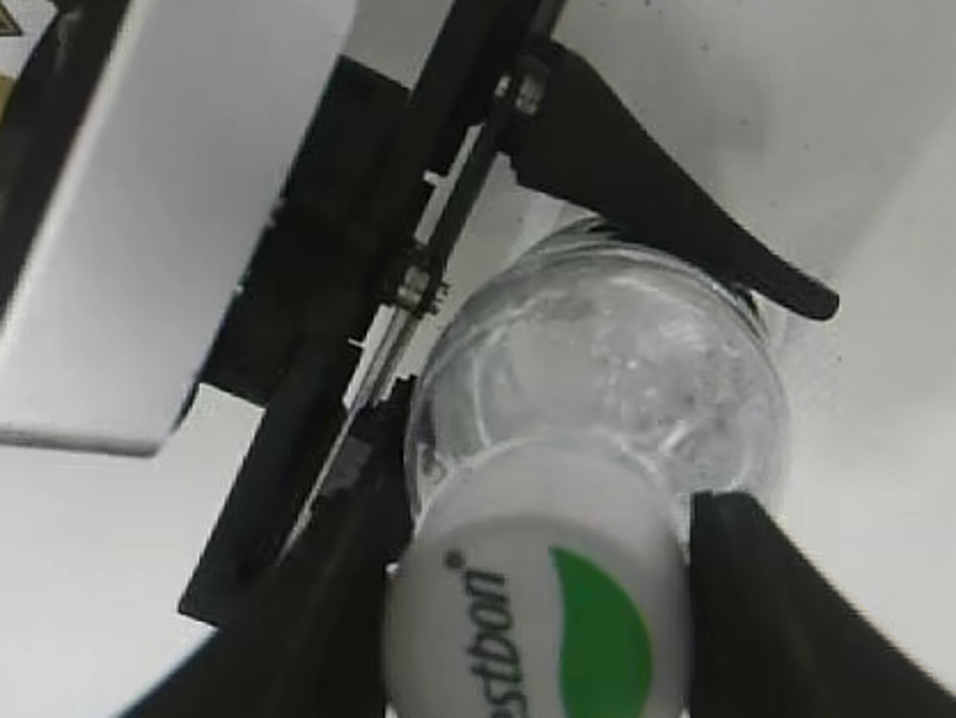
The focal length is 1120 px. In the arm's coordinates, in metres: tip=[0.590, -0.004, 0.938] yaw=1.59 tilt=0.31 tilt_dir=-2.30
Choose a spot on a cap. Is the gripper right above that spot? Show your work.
Cap: pixel (535, 638)
Where the gripper would land: (542, 576)
Offset right in the image ≈ 0.004 m
Offset up in the image ≈ 0.003 m
Image right, in the arm's axes = (cos(yaw), sin(yaw)) = (cos(1.59), sin(1.59)) = (-0.019, 1.000)
Image up, in the arm's axes = (-sin(yaw), cos(yaw)) = (-1.000, -0.019)
Move = offset right × image right + offset up × image up = 0.004 × (-0.019, 1.000) + 0.003 × (-1.000, -0.019) = (-0.003, 0.004) m
New position = tip + move = (0.590, -0.004) + (-0.003, 0.004) = (0.587, 0.000) m
Length of the move = √((-0.003)² + 0.004²) = 0.005 m
Lined up (within 0.02 m)? 0.005 < 0.02, so yes
